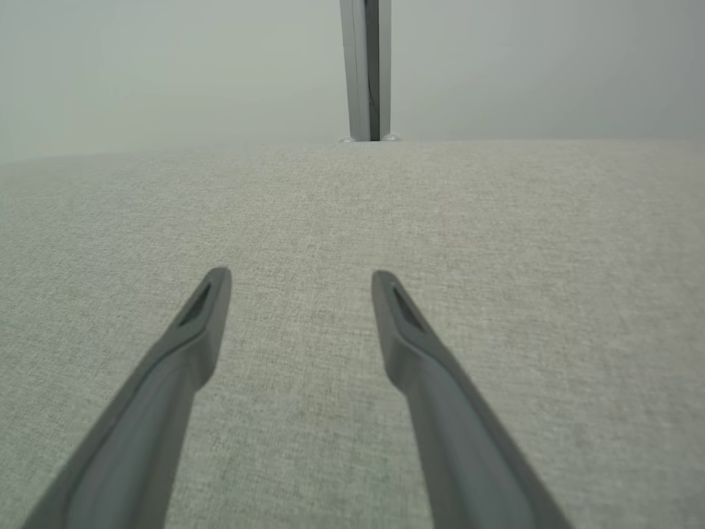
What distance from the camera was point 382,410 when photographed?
0.143m

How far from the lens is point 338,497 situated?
12.2cm

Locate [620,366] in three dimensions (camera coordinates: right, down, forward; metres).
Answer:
(0.105, 0.040, 0.154)

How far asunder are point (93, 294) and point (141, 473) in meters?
0.193

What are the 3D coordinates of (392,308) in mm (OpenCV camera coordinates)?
(10, 11, 93)

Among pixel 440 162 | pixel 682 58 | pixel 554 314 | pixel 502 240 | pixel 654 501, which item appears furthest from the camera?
pixel 682 58

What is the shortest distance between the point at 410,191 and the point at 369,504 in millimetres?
198

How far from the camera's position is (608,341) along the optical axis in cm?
16.3

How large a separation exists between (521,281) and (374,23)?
1.676 ft

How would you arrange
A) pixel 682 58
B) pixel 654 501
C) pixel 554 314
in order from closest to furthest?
1. pixel 654 501
2. pixel 554 314
3. pixel 682 58

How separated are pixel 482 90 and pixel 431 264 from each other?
0.490 meters

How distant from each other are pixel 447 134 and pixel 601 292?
20.01 inches

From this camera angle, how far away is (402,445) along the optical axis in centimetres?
13.4

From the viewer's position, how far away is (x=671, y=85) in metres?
0.534

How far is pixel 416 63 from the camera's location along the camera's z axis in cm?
56.8

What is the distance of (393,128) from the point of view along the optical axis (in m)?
0.639

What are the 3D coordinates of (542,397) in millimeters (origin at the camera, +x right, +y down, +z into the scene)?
(71, 50, 145)

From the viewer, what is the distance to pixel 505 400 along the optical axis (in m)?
0.144

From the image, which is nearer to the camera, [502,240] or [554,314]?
[554,314]

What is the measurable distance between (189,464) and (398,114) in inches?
23.98

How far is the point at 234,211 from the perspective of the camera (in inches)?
10.14

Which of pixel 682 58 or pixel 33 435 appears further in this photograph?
pixel 682 58

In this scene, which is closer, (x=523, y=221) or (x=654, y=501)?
(x=654, y=501)
